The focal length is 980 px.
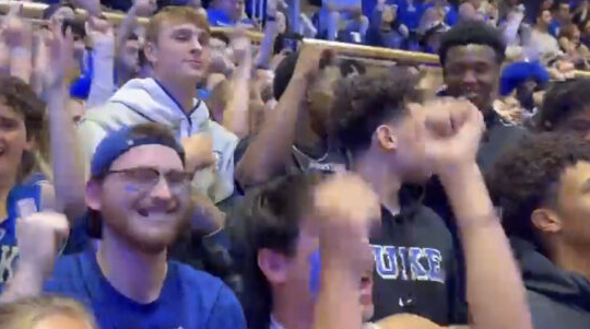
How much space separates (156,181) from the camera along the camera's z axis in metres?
1.66

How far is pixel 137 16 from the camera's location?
347cm

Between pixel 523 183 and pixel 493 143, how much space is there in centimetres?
43

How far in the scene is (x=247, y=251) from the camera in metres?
1.56

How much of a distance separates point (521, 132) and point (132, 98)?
3.07 ft

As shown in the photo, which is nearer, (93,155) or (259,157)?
(93,155)

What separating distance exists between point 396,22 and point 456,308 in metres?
5.54

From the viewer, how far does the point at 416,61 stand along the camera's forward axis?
5194mm

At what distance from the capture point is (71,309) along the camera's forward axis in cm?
135

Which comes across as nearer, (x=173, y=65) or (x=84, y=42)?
(x=173, y=65)

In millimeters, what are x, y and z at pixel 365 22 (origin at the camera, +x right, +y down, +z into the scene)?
(497, -1002, 6924)

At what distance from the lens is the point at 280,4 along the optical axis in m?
5.54

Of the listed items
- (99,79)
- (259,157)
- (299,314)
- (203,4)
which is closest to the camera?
(299,314)

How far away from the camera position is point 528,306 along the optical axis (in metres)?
1.64

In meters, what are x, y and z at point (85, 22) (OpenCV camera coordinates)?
(-0.67, -0.46, 3.17)

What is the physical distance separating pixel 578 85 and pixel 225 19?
3154 millimetres

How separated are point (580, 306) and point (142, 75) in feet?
5.10

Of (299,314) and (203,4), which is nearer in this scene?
(299,314)

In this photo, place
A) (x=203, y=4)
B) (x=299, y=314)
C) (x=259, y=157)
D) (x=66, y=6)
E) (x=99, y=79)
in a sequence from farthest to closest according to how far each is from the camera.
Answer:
(x=203, y=4)
(x=66, y=6)
(x=99, y=79)
(x=259, y=157)
(x=299, y=314)

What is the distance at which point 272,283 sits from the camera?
1.49 metres

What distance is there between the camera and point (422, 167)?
71.0 inches

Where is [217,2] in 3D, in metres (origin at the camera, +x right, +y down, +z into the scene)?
(-0.47, -0.99, 6.00)

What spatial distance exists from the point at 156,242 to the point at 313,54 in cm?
88
